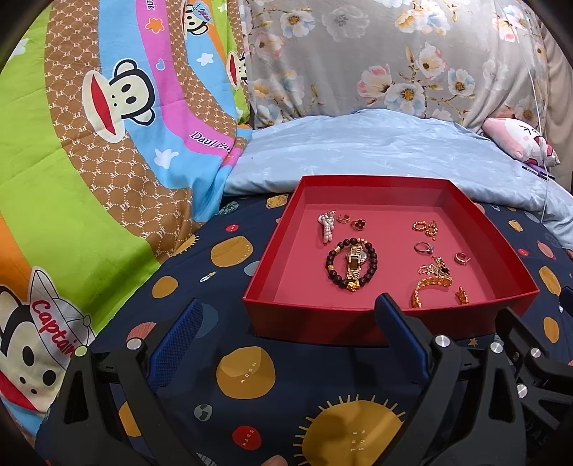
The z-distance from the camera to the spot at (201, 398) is 118 millimeters.
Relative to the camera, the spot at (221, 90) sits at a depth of 600 millimeters.
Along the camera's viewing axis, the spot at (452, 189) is 255 millimeters out.
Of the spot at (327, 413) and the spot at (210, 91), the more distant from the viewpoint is the spot at (210, 91).
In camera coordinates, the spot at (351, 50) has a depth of 726 millimeters.
